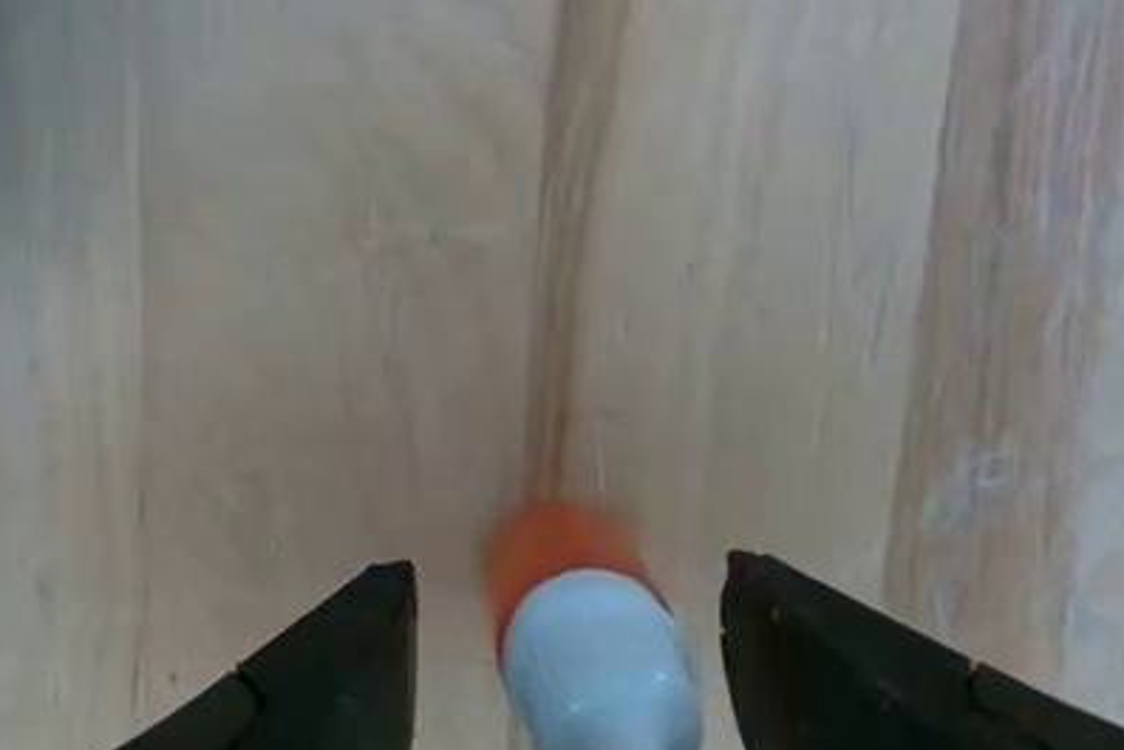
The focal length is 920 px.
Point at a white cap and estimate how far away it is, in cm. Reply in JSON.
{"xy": [598, 675], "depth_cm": 8.7}
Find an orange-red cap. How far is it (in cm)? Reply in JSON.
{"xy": [556, 539], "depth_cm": 10.9}
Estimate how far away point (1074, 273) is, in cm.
11.6
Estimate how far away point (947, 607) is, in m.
0.12
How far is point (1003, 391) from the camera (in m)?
0.12
